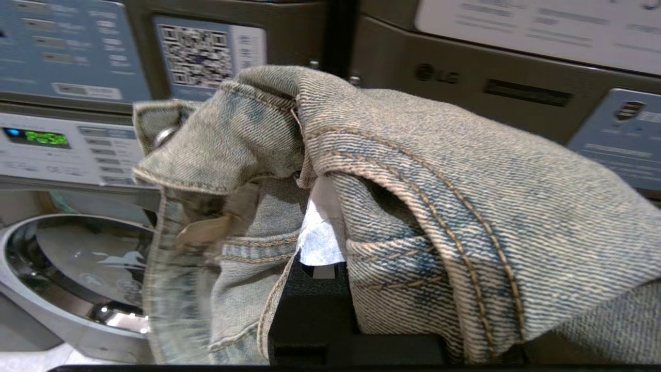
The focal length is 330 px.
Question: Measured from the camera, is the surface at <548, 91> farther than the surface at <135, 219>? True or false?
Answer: False

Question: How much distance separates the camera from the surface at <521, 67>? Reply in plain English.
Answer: Estimated at 0.288 m.

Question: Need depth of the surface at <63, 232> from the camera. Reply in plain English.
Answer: It's 0.572 m away.

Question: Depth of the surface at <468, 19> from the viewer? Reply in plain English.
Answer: It's 0.268 m away.

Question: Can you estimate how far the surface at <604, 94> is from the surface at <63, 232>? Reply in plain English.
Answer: Roughly 0.765 m.

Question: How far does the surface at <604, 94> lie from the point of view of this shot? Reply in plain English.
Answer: 0.293 m, roughly.

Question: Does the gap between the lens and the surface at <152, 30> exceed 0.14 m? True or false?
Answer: True

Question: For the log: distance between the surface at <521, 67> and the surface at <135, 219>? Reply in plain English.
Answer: Looks like 0.546 m.

